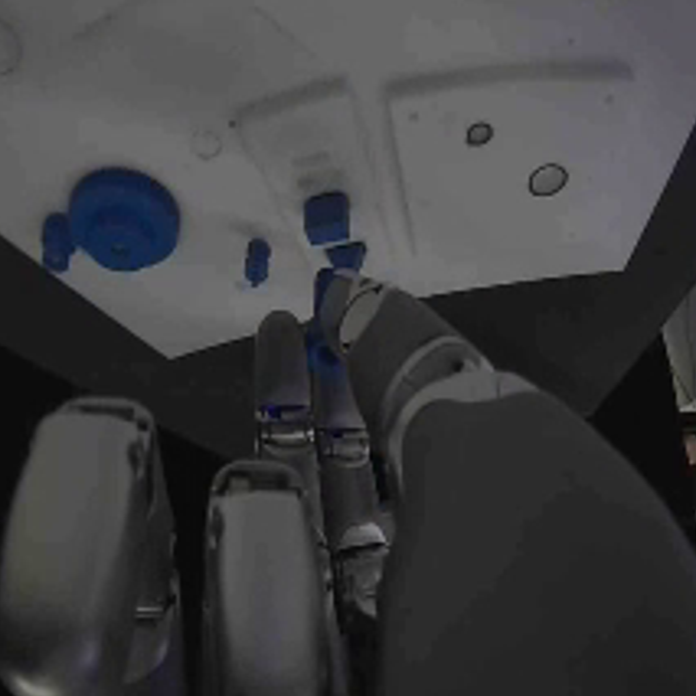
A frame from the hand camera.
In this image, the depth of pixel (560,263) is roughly 12 inches.
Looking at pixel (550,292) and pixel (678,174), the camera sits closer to pixel (678,174).
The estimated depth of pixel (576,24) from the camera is 6 inches.
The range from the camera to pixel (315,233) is 9 inches.
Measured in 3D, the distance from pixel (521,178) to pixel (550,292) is 5 inches.
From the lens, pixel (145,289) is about 12 inches away.
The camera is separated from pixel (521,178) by 9 inches.
